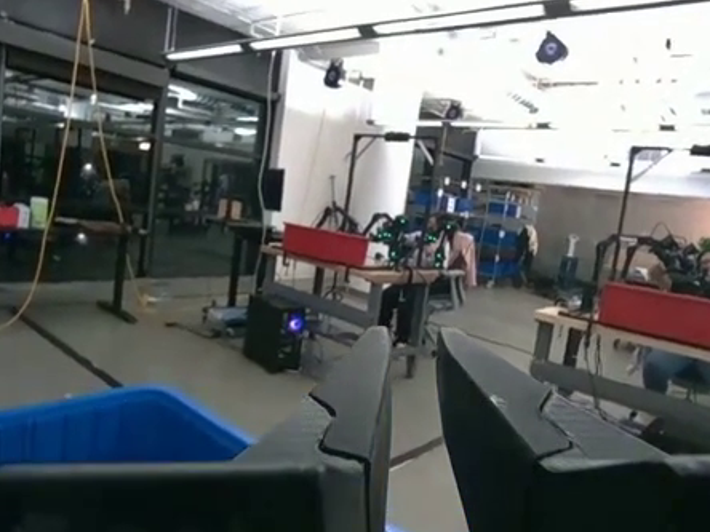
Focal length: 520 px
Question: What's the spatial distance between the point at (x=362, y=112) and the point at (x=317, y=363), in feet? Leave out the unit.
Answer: 10.3

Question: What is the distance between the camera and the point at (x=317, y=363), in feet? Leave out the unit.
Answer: 13.0

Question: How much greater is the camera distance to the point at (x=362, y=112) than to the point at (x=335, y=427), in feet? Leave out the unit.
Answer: 19.0

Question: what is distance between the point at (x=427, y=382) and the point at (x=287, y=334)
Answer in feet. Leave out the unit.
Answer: 3.7

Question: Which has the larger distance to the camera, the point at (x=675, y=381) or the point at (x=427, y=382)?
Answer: point at (x=427, y=382)

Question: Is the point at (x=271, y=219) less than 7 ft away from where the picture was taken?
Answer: nope

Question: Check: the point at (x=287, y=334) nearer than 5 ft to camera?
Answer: nope

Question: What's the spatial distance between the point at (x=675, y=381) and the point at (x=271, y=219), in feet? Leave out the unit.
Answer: 11.3

